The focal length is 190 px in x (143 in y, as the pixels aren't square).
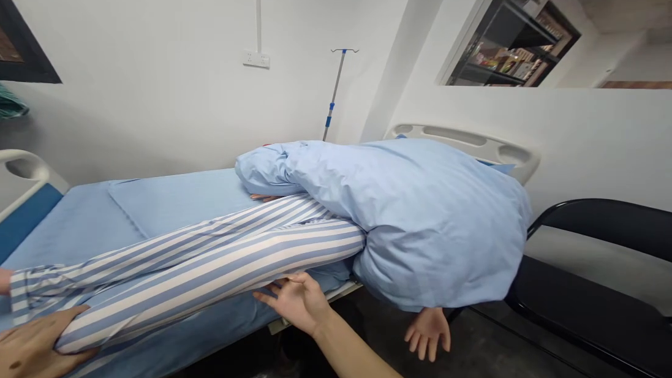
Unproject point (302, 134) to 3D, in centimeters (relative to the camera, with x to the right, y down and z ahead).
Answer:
(-29.0, -61.2, 156.4)

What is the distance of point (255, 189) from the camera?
82.1cm

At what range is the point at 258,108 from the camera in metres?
1.358

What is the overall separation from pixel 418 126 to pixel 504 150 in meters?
0.512

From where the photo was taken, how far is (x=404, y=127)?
60.43 inches

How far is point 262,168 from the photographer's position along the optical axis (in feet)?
2.225

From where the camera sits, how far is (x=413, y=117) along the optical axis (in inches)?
56.89

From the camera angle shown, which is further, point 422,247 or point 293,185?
point 293,185

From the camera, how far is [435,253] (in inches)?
17.12

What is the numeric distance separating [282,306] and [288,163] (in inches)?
19.88

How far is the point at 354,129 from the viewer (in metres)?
1.561

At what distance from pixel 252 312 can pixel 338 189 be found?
1.389 feet

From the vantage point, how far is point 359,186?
1.598 ft

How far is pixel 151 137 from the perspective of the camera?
48.21 inches

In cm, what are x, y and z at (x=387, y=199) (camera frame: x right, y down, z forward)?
(11.2, 2.9, 46.3)

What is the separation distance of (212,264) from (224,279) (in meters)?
0.035

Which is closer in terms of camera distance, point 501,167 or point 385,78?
point 501,167

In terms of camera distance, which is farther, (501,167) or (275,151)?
(501,167)

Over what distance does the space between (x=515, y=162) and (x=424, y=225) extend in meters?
1.151

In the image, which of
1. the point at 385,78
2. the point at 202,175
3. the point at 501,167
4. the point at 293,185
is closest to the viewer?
the point at 293,185

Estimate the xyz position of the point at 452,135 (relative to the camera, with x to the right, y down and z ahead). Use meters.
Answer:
(0.712, -0.453, 1.321)

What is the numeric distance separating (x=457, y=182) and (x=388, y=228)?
25.1cm

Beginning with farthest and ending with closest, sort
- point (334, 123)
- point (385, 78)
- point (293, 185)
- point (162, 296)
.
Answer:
point (334, 123) → point (385, 78) → point (293, 185) → point (162, 296)
